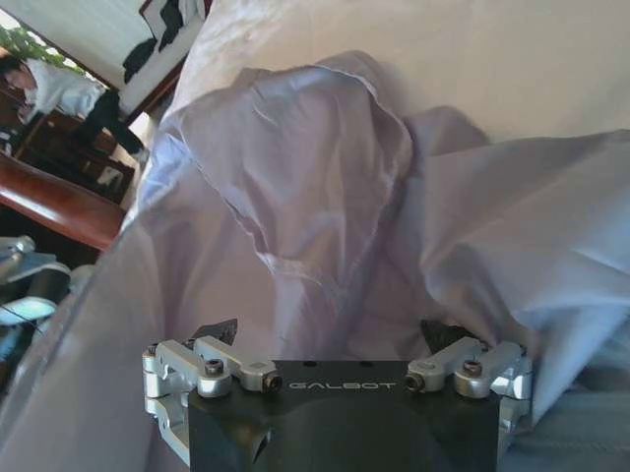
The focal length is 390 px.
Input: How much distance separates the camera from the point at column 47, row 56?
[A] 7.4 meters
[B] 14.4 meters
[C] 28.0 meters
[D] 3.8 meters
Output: D
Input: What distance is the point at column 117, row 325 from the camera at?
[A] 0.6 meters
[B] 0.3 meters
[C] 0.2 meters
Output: B
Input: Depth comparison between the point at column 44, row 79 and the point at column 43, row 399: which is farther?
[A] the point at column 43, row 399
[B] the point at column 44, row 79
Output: B
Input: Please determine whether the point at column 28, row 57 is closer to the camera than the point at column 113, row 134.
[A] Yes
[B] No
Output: B
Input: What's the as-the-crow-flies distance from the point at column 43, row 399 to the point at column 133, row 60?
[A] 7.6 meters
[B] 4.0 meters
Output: B
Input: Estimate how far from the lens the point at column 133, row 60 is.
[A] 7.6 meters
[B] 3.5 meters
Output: B
